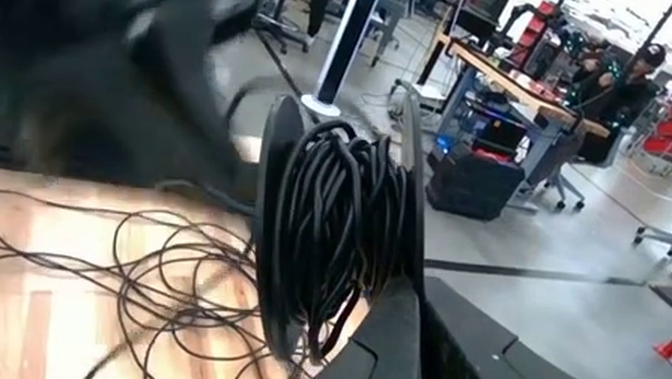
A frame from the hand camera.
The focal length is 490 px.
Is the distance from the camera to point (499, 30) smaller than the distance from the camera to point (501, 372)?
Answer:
no
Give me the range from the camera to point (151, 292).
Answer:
43.2cm or so.
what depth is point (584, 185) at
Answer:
448.9cm, roughly.
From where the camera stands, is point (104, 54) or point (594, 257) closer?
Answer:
It's point (104, 54).
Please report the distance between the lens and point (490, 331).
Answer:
Roughly 7.2cm.
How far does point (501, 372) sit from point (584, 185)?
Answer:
Around 501.8cm.
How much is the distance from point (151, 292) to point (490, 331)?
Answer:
I get 41.1cm.
